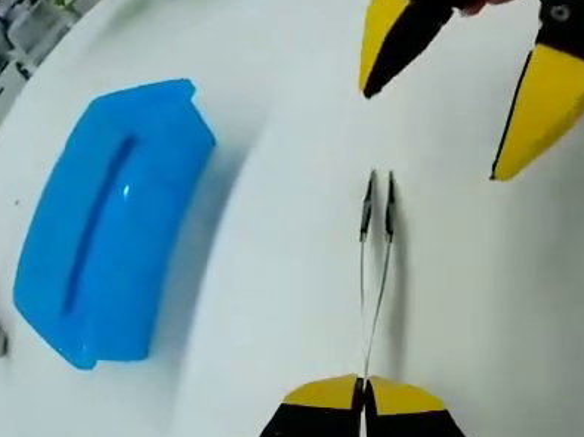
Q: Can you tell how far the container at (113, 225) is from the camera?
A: 8.2 in
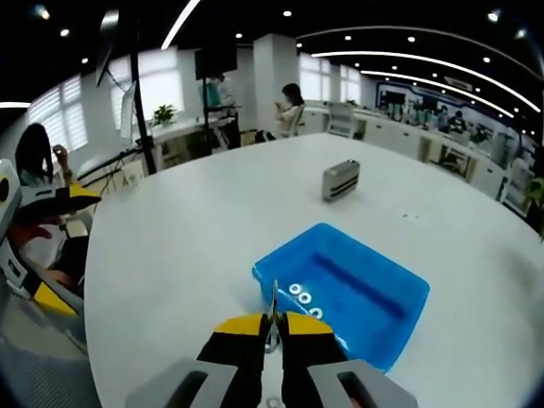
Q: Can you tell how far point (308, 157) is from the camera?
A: 26.8 in
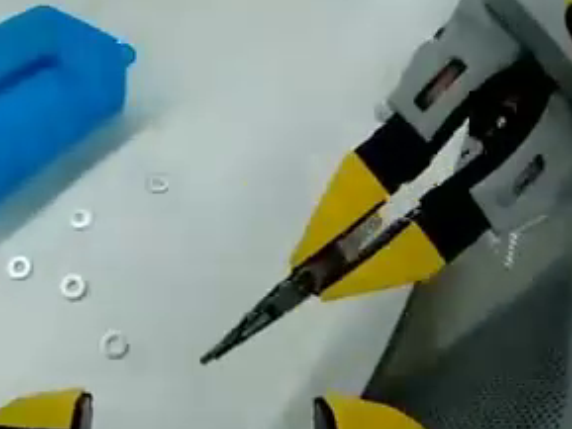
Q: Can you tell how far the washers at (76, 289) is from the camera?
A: 8.5 in
